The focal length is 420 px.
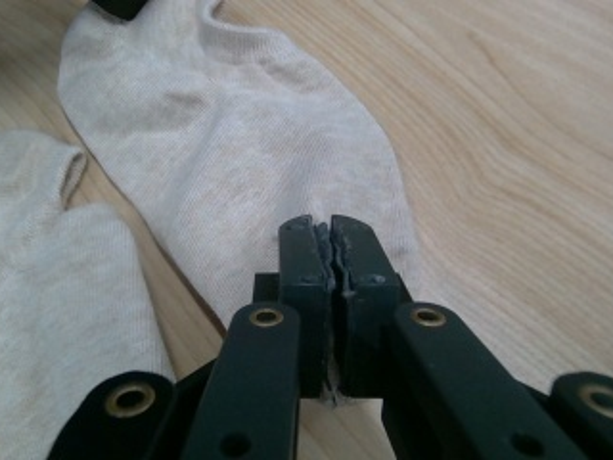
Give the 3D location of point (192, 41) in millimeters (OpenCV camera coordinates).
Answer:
(-44, -73, 158)

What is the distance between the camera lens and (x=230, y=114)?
13.4 centimetres

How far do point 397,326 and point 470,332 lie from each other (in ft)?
0.038

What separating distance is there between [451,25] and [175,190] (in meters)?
0.128

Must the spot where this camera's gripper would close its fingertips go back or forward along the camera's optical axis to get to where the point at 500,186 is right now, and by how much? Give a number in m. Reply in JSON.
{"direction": "forward", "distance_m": 0.022}

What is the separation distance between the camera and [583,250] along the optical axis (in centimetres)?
12.3

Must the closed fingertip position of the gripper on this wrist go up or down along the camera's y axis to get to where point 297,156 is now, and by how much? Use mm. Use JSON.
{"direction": "up", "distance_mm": 30}

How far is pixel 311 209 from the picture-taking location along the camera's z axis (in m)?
0.104

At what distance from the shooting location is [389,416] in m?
0.077

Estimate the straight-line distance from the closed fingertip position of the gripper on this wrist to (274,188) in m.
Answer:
0.024

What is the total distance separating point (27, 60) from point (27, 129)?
43mm

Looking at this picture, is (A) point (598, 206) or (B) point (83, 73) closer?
(A) point (598, 206)

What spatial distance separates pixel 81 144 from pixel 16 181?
2.7 centimetres

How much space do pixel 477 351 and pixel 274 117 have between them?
92 mm

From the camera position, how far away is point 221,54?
0.157 meters

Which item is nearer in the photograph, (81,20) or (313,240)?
(313,240)

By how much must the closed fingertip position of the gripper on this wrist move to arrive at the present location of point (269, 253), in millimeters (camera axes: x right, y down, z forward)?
(-13, -3, -9)

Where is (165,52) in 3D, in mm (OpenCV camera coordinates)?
(-54, -68, 156)

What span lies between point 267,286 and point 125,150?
0.088 m

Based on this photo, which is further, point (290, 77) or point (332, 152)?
point (290, 77)

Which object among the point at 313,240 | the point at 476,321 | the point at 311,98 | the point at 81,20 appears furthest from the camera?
the point at 81,20

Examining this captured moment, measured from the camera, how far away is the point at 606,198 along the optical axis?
13.0cm

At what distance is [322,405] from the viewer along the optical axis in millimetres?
105

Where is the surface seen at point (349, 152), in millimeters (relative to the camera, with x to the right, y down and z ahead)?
(12, -22, 117)

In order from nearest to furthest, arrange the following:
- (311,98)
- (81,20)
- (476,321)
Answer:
(476,321) < (311,98) < (81,20)

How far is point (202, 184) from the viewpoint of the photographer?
0.382ft

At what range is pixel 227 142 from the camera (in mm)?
125
